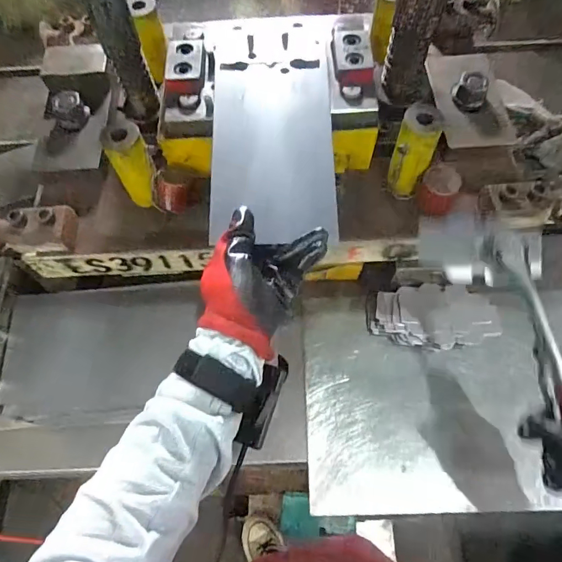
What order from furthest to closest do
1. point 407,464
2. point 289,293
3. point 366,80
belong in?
point 407,464 > point 366,80 > point 289,293

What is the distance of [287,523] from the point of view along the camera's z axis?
3.736 ft

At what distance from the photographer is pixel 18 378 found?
46.4 centimetres

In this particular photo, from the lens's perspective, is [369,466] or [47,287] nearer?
[369,466]

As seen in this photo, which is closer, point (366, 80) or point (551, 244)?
point (366, 80)

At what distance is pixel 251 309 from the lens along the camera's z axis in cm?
34.1

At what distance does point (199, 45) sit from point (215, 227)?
0.225 m

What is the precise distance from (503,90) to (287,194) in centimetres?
45.0

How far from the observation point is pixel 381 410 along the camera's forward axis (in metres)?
0.532

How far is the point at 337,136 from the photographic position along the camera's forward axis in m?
0.491

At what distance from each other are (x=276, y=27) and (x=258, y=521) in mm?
1160

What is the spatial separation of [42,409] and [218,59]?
16.89 inches

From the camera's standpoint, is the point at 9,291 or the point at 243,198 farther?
the point at 9,291

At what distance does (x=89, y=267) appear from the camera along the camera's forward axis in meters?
0.510

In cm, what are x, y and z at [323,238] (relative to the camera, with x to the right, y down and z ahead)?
(3.7, -3.8, 38.6)

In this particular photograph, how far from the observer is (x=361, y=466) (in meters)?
0.506

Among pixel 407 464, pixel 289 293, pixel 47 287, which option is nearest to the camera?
pixel 289 293

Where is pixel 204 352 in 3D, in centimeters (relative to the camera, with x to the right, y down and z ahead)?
(-5.7, 5.3, 32.2)

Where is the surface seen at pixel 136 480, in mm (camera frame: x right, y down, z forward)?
(-96, 133, 291)

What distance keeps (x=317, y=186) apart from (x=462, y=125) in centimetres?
21.7

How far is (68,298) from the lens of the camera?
1.606 feet

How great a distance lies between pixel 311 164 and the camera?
432mm

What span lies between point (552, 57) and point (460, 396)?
0.677 metres
